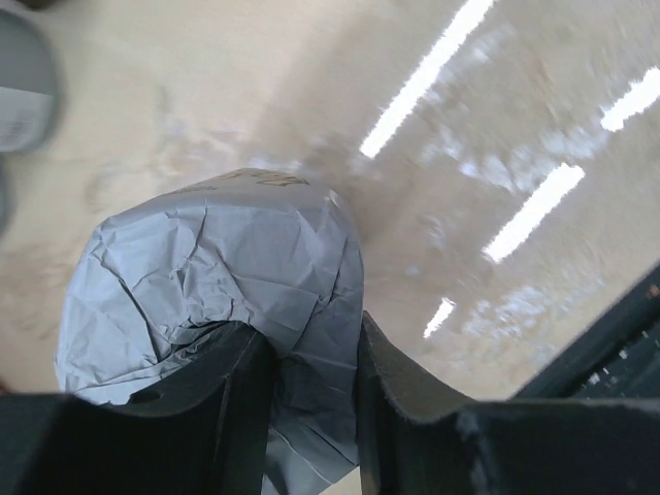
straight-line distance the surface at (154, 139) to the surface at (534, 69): 26.9 cm.
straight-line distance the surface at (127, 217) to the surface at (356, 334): 7.4 cm.
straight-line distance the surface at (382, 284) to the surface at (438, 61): 14.9 cm.
